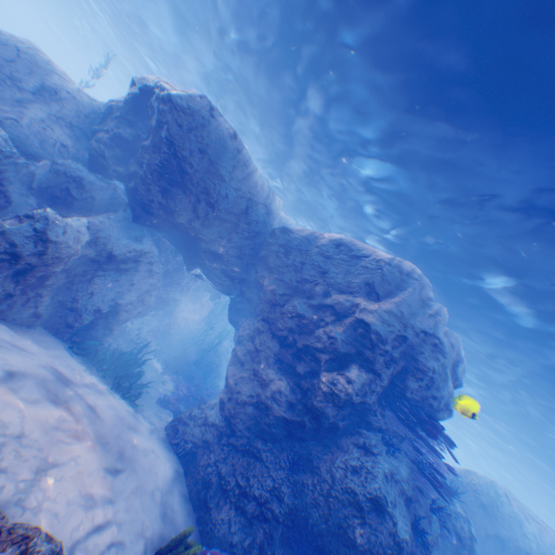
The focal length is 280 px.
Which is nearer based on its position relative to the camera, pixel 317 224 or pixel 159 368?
pixel 159 368

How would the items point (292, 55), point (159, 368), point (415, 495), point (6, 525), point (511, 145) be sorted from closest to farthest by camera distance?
point (6, 525) → point (511, 145) → point (415, 495) → point (292, 55) → point (159, 368)

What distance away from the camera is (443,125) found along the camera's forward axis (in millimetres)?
7562

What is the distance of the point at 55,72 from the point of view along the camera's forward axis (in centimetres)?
803

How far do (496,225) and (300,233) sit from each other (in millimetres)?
6061

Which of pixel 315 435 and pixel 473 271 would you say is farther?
pixel 473 271

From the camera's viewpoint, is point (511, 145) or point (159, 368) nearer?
point (511, 145)

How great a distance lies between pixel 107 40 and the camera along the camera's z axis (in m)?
26.4

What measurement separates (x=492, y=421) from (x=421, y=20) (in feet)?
87.7

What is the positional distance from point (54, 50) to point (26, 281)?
99.4 meters

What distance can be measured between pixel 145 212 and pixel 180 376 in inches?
409

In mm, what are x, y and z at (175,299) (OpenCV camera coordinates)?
(-4897, 1063, 13336)

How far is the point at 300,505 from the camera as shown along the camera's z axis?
21.3 ft

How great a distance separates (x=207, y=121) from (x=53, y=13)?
167 ft

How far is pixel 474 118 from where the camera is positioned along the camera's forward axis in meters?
6.84

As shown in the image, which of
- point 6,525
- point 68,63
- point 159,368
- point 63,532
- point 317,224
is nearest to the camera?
point 6,525

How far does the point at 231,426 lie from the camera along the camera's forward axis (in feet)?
25.5

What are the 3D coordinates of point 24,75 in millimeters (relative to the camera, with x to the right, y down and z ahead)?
(-6796, -5421, 7461)

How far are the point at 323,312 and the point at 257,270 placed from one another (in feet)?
9.38

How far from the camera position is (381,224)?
13.5m

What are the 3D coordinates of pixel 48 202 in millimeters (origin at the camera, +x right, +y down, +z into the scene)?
(-6060, -1982, 7332)

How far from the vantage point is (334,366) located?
7.48 metres

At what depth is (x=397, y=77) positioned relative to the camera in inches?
298
